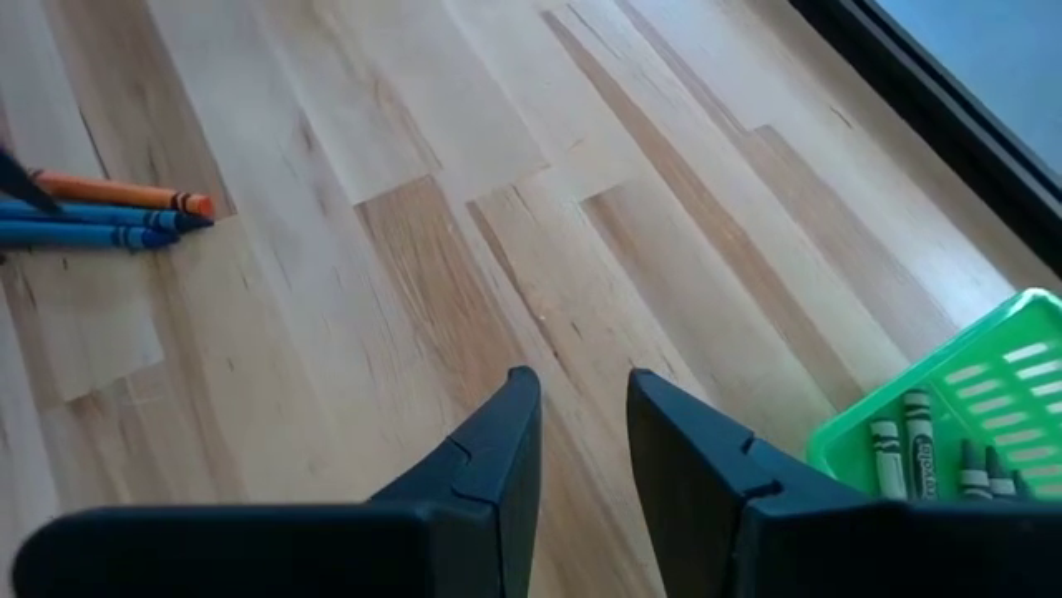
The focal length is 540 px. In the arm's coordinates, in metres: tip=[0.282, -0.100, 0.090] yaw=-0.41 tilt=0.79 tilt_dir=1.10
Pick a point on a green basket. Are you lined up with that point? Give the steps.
Green basket: pixel (989, 374)
Going straight down, the gripper lands at: (551, 462)
Gap right in the image ~ 0.167 m
Gap up in the image ~ 0.031 m
Image right, in the arm's axes = (cos(yaw), sin(yaw)) = (cos(-0.41), sin(-0.41)) = (0.917, -0.399)
Image up, in the arm's axes = (-sin(yaw), cos(yaw)) = (0.399, 0.917)
Move = gap right * image right + gap up * image up = 0.167 * (0.917, -0.399) + 0.031 * (0.399, 0.917) = (0.166, -0.038) m
New position = tip + move = (0.282, -0.100) + (0.166, -0.038) = (0.448, -0.138) m
Length of the move = sqrt(0.166**2 + (-0.038)**2) = 0.170 m
Lined up (within 0.02 m)? 0.170 >= 0.02, so no
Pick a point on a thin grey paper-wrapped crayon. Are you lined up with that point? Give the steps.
Thin grey paper-wrapped crayon: pixel (979, 484)
Going straight down, the gripper lands at: (551, 462)
Gap right in the image ~ 0.165 m
Gap up in the image ~ -0.007 m
Image right, in the arm's axes = (cos(yaw), sin(yaw)) = (cos(-0.41), sin(-0.41)) = (0.917, -0.399)
Image up, in the arm's axes = (-sin(yaw), cos(yaw)) = (0.399, 0.917)
Move = gap right * image right + gap up * image up = 0.165 * (0.917, -0.399) + (-0.007) * (0.399, 0.917) = (0.149, -0.072) m
New position = tip + move = (0.282, -0.100) + (0.149, -0.072) = (0.431, -0.172) m
Length of the move = sqrt(0.149**2 + (-0.072)**2) = 0.165 m
Lined up (within 0.02 m)? 0.165 >= 0.02, so no
